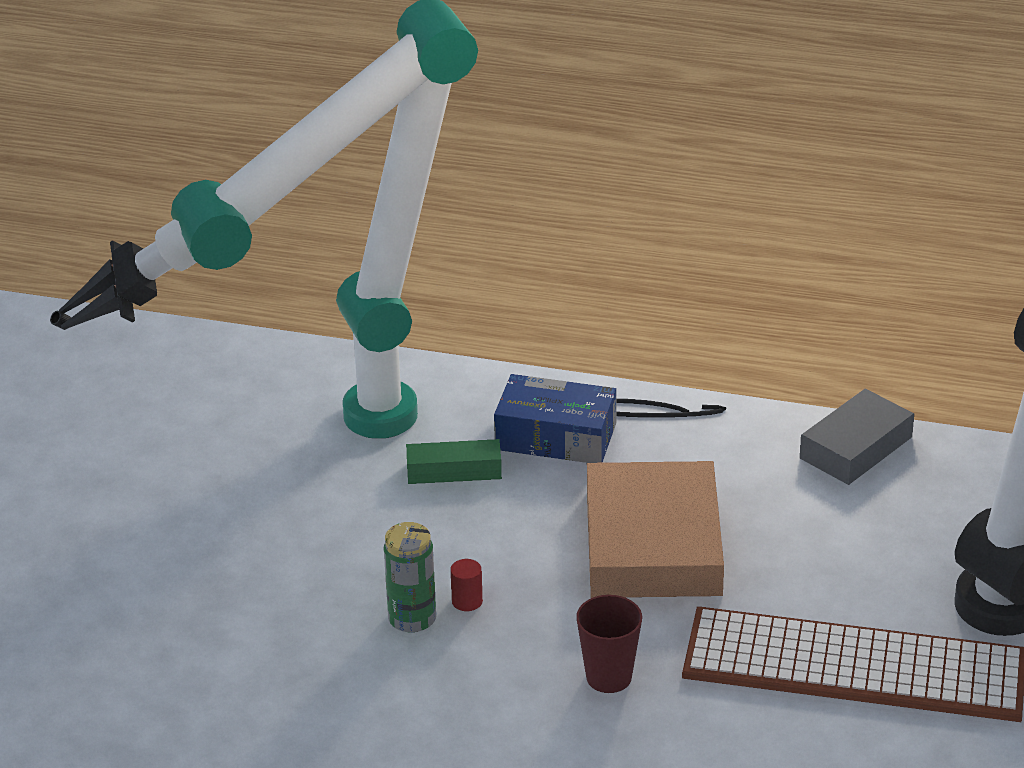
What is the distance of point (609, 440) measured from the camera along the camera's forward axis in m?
3.672

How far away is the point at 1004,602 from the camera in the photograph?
3328 mm

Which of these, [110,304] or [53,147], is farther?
[53,147]

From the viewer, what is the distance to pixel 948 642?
3.302 meters

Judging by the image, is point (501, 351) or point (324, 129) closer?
point (324, 129)

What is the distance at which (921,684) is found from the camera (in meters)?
3.241

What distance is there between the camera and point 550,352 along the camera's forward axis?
489.9 centimetres

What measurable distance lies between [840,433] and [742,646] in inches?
17.45

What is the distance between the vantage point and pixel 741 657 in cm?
328.7

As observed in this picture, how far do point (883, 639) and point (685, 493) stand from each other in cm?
35.8

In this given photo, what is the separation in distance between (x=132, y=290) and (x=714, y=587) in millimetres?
870

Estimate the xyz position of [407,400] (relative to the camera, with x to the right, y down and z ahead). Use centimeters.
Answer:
(-15.3, 2.4, 370.8)

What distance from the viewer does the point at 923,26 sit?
5886 mm

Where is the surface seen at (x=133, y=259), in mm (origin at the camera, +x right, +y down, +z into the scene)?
(-500, -165, 3345)

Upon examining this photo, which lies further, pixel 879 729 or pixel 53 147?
pixel 53 147

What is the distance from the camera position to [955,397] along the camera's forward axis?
4761mm

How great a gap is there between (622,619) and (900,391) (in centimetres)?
164.9
